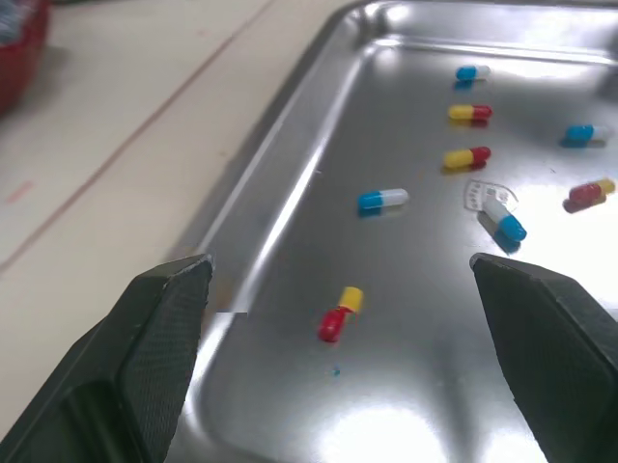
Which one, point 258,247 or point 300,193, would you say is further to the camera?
point 300,193

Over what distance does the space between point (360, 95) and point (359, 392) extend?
0.559 feet

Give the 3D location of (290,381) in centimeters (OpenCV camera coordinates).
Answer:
(-0.7, 4.9, 12.6)

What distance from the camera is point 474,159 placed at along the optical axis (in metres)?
0.180

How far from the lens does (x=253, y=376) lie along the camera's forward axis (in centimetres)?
12.8

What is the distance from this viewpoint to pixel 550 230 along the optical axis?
0.504 ft

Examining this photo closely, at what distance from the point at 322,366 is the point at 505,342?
6.3 centimetres

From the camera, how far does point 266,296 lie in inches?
5.79

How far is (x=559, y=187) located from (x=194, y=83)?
0.221m

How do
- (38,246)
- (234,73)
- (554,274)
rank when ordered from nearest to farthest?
(554,274) < (38,246) < (234,73)

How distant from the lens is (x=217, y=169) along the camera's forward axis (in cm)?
19.3

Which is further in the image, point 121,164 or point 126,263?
point 121,164

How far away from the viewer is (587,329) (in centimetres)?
6.2

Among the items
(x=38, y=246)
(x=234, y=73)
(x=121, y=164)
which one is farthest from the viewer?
(x=234, y=73)

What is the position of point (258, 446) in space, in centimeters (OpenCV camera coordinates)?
(-1.6, 6.4, 11.4)

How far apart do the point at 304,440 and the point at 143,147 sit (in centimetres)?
17.5

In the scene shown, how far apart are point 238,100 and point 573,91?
19.3cm

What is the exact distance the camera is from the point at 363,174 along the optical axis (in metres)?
0.184

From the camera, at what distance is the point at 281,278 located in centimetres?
15.2

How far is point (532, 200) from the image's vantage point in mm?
164

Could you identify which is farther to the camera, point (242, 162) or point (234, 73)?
point (234, 73)

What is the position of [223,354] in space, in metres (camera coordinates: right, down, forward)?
(-0.031, 0.042, 0.134)

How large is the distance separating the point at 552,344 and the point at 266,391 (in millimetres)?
87
